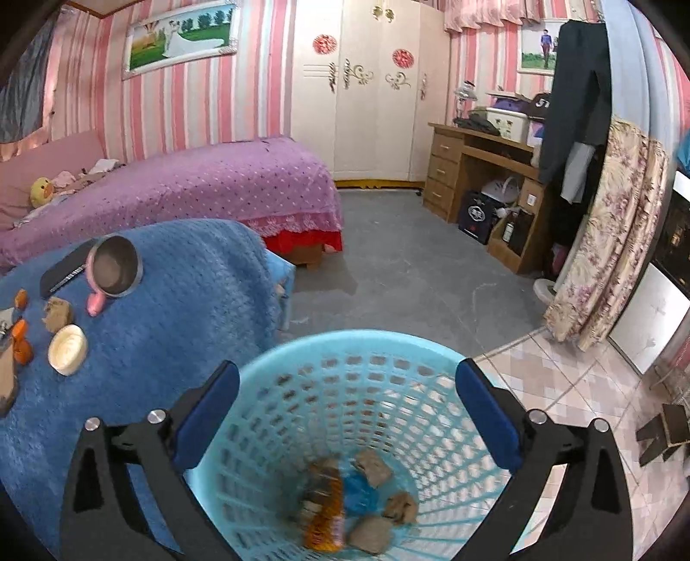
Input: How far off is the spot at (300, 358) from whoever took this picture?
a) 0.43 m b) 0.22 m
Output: b
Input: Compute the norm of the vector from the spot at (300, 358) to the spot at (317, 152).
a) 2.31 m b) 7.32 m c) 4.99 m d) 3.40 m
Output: a
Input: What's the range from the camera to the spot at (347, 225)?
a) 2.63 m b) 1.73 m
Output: b
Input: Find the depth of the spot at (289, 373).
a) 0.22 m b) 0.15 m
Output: a
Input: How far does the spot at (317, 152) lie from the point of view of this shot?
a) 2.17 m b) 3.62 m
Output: a
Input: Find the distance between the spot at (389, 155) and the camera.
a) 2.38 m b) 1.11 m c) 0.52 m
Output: a
